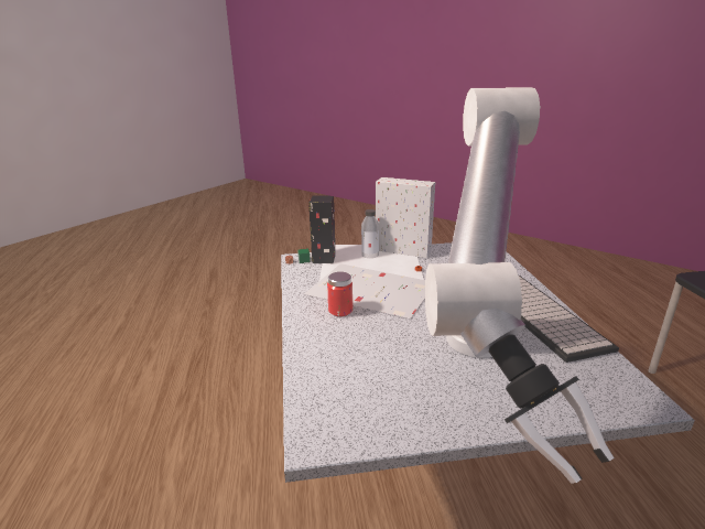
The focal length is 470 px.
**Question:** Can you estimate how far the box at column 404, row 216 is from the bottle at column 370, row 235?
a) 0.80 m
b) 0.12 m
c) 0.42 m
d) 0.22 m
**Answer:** b

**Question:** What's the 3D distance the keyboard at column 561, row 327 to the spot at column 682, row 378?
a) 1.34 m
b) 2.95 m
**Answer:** a

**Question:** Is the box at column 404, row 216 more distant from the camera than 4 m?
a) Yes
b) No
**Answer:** b

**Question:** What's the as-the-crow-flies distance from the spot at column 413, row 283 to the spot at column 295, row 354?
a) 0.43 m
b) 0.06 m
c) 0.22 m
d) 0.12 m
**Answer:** a

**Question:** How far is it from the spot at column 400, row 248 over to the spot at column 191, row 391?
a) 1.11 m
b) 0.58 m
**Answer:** a

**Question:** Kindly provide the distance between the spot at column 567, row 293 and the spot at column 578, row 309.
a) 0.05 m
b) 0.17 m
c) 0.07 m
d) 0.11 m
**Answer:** b

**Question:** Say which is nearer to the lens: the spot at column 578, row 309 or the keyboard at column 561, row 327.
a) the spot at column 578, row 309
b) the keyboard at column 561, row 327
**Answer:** b

